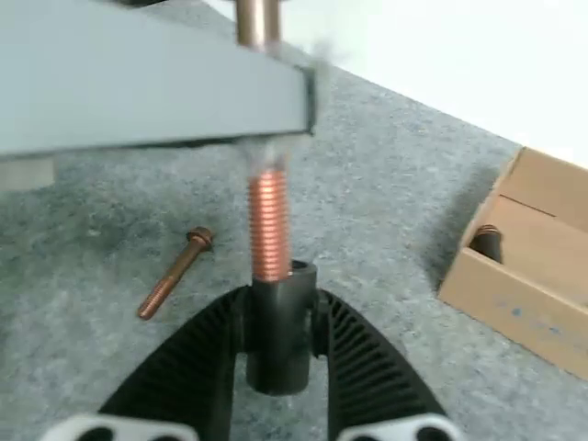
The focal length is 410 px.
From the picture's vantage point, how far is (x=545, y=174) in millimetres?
338

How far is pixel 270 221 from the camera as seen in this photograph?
0.114m

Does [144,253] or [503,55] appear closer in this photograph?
[144,253]

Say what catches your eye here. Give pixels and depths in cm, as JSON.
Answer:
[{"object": "sleeve", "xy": [277, 344], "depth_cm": 11.0}, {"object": "spare bolt", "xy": [175, 272], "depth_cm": 27.5}]

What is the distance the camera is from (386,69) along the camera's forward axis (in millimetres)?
506

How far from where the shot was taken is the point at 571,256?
1.066ft

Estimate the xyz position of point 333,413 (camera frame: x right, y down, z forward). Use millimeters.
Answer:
(6, 39, 84)

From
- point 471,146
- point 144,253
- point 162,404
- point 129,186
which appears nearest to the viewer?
point 162,404

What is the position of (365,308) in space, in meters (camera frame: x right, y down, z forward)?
(0.040, 0.058, 0.276)

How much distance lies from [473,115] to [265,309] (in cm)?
42.9

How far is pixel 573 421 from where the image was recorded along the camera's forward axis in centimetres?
23.1

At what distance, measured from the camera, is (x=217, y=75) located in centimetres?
8.1

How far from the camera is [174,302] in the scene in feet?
0.877

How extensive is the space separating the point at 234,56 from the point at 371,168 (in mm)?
317

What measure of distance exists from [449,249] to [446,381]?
0.111m

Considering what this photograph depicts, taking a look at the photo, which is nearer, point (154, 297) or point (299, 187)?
point (154, 297)

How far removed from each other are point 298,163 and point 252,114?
11.68 inches

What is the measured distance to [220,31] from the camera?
62.7 cm
